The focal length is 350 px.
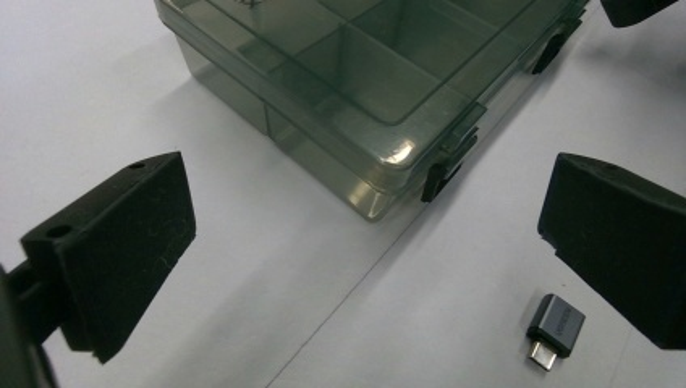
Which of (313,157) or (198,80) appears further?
(198,80)

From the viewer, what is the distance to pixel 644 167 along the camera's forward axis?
182 millimetres

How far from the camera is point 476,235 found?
0.505 feet

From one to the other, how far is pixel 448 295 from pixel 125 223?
0.117 m

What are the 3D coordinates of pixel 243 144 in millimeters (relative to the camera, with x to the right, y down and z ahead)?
(-47, -24, 167)

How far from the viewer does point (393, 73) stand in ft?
0.445

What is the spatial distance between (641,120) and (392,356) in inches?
7.77

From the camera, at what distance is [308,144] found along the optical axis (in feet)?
0.466

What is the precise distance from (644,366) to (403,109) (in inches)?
5.29

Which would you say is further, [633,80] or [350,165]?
[633,80]

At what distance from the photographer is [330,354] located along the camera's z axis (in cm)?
12.5

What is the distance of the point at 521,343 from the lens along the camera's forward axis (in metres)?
0.133

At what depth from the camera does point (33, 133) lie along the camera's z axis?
0.523ft

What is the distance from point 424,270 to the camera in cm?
14.4

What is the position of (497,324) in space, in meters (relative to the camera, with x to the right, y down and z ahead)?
(0.060, 0.051, 0.136)

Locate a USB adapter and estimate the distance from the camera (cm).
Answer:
(555, 330), 12.9 cm

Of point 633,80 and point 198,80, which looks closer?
point 198,80

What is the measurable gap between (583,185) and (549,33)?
0.417 feet
